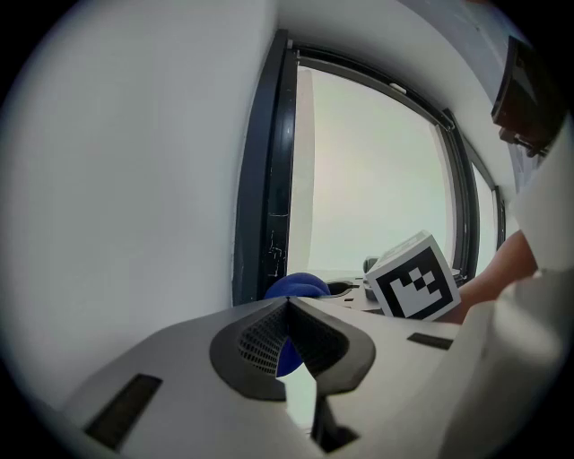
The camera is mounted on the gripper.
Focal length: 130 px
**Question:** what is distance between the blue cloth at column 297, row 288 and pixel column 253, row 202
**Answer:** 127 millimeters

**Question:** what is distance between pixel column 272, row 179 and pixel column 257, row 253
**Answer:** 119 millimeters

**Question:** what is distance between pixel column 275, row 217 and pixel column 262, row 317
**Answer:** 157 millimeters

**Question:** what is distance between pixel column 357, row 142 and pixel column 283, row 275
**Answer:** 410 millimeters

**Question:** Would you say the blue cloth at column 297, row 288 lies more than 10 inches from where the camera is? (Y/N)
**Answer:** N

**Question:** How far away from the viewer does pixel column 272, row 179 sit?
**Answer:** 212 millimeters

